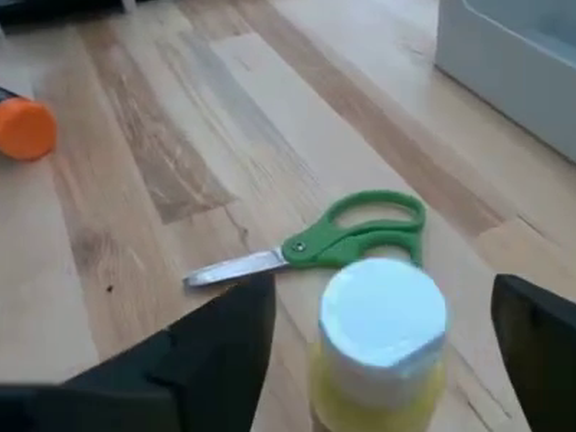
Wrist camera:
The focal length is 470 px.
For the log: distance between the spot at (77, 210) and the white-capped yellow bottle at (376, 347)? Answer in a sentence.
=> They're about 219 mm apart.
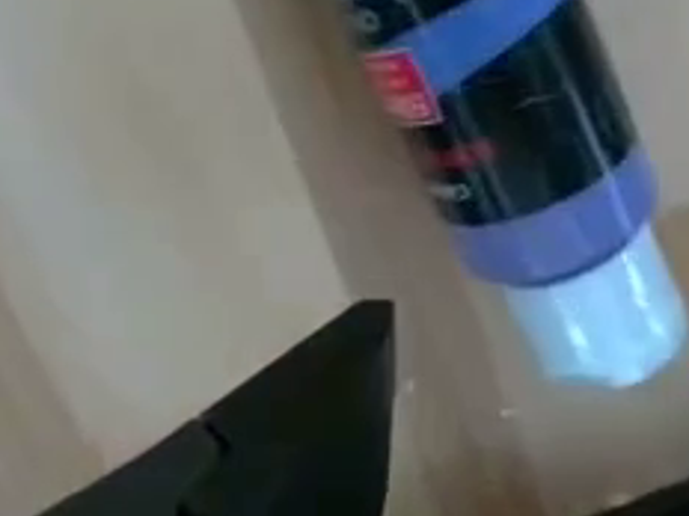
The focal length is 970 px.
For the log: distance between the blue bottle at (461, 25) and the spot at (16, 43)? Answer in a sentence.
=> They're about 72 mm apart.
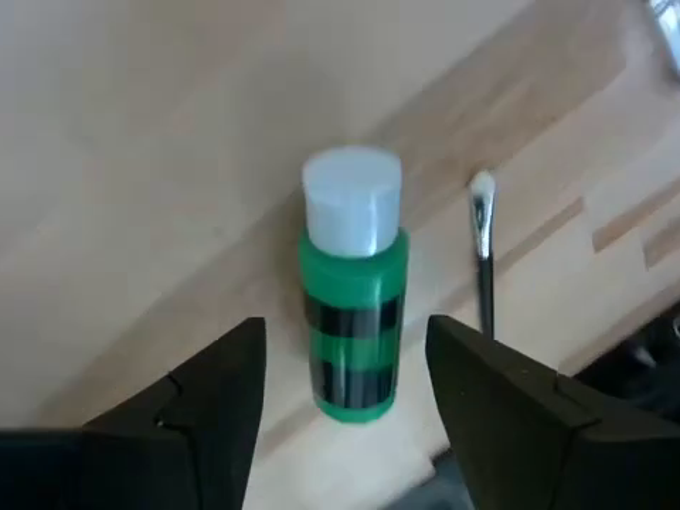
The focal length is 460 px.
For the log: distance between the thin brush at (482, 262) and the white cap at (352, 196)? Answer in a sentence.
=> They're about 97 mm apart.
